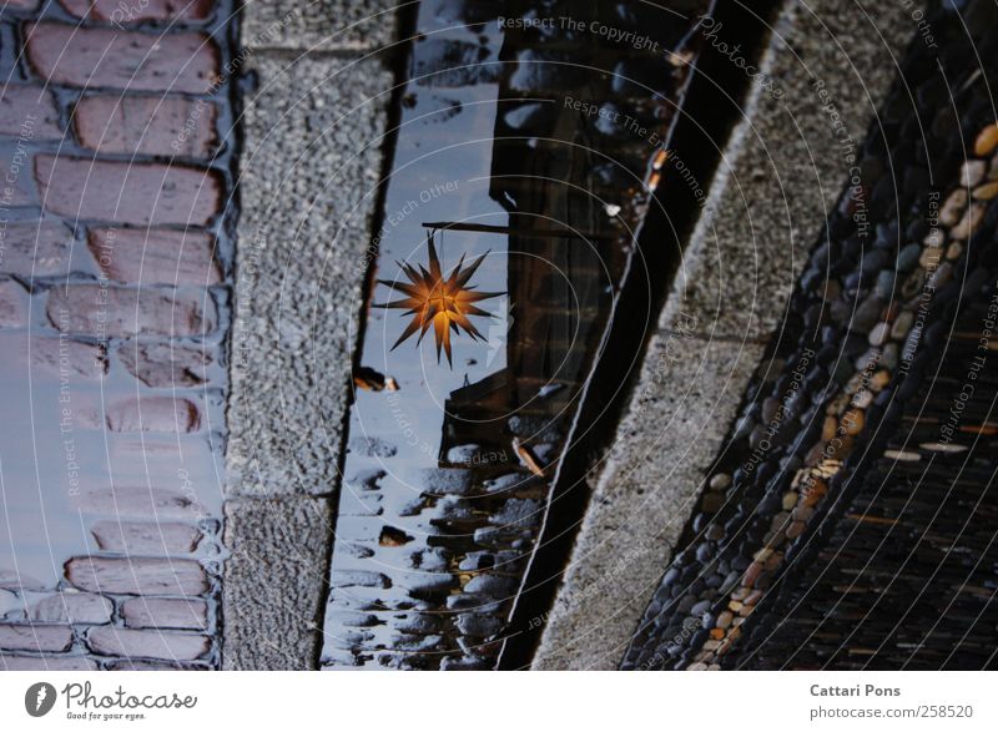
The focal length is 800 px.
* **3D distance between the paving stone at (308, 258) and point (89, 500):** 0.7 metres
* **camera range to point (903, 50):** 1.5 metres
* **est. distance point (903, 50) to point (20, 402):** 1.9 metres
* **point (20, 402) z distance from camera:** 1.6 metres
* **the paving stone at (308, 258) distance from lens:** 1.6 metres
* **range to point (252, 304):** 1.6 metres
